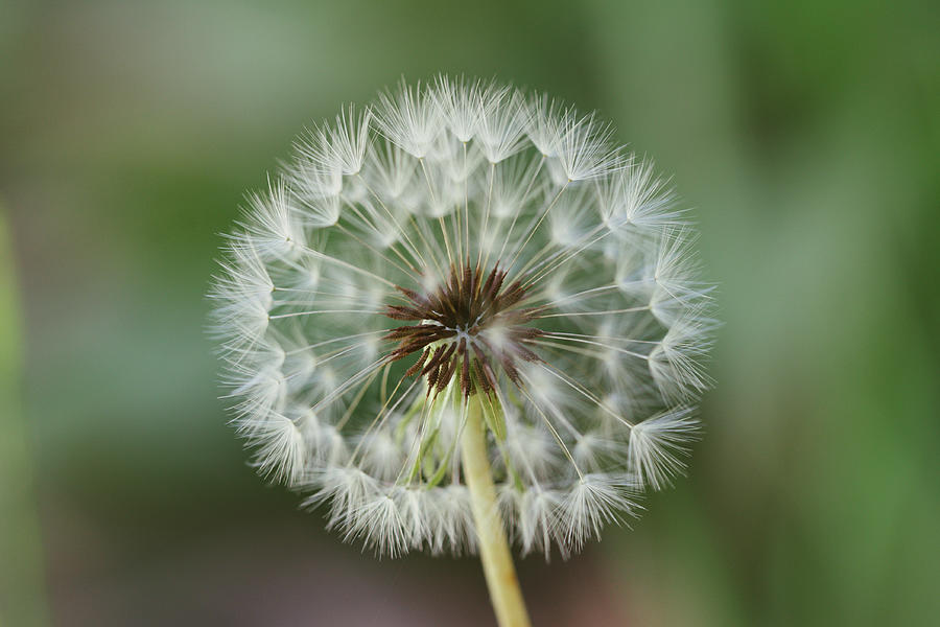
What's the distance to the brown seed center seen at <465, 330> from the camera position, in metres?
Close to 0.09 m.
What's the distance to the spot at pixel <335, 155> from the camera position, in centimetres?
Roughly 10 cm from the viewpoint.
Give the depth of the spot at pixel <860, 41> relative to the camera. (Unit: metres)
I'd say 0.14 m.
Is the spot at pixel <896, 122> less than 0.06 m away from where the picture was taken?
No
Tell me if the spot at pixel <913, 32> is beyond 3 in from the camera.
Yes
